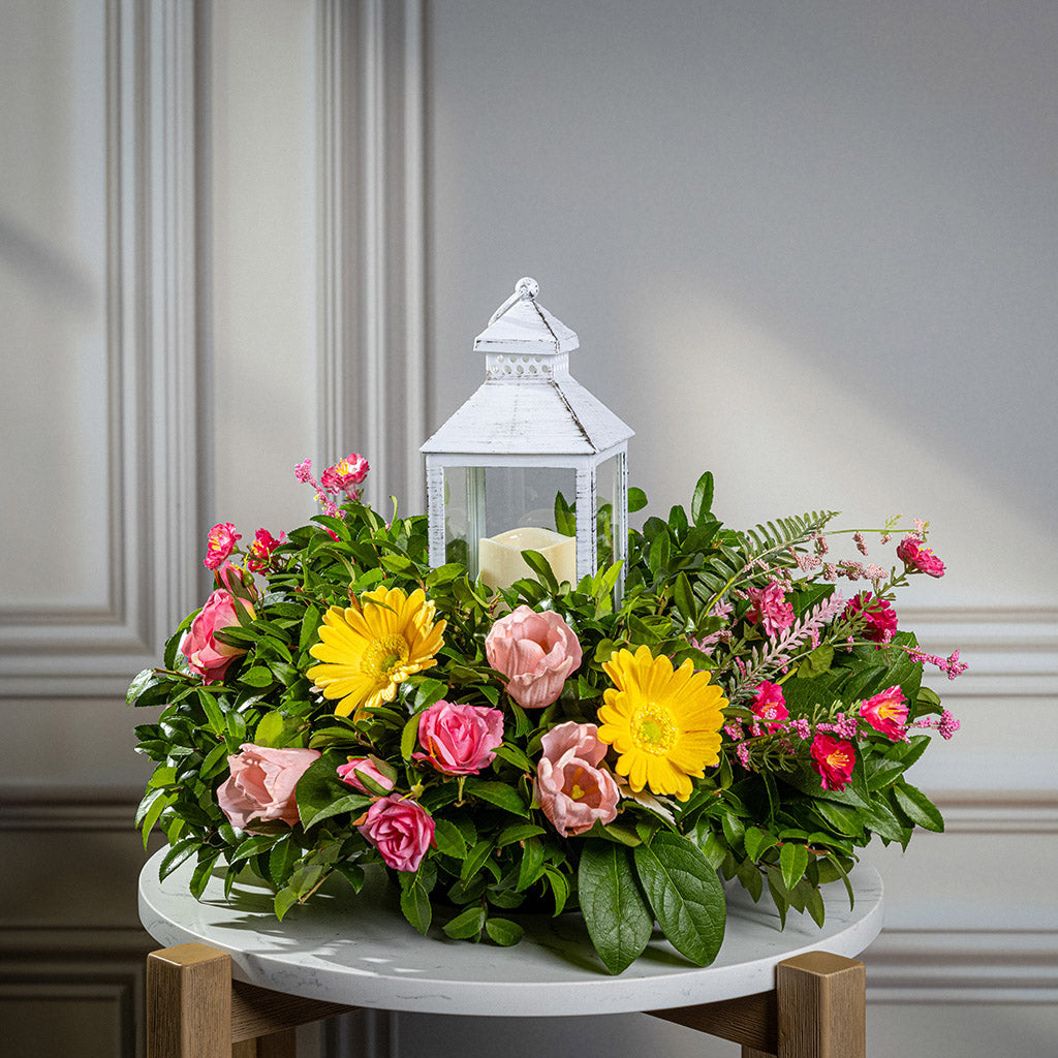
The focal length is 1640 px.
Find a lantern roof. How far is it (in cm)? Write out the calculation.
Pixel: (528, 393)
Edges: (518, 282), (538, 454)
Size in the image = √((538 - 518)² + (454 - 282)²) = 173 px
True size ≈ 12.8 cm
Distance = focal length · true size / size in the image = 1640 · 12.8 / 173 = 121.3 cm
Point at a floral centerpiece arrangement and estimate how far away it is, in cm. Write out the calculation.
Pixel: (540, 721)
Edges: (141, 728), (954, 721)
Size in the image = √((954 - 141)² + (728 - 721)²) = 813 px
True size ≈ 56.5 cm
Distance = focal length · true size / size in the image = 1640 · 56.5 / 813 = 114.0 cm
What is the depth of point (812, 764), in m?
1.12
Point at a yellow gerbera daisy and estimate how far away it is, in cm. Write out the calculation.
Pixel: (660, 720)
Edges: (635, 651), (689, 796)
Size in the image = √((689 - 635)² + (796 - 651)²) = 155 px
True size ≈ 10.3 cm
Distance = focal length · true size / size in the image = 1640 · 10.3 / 155 = 109.0 cm
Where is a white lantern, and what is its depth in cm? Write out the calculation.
Pixel: (527, 459)
Edges: (527, 278), (527, 573)
Size in the image = 573 - 278 = 295 px
True size ≈ 21.9 cm
Distance = focal length · true size / size in the image = 1640 · 21.9 / 295 = 121.7 cm
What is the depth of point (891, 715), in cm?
114.0
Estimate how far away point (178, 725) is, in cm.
122.4
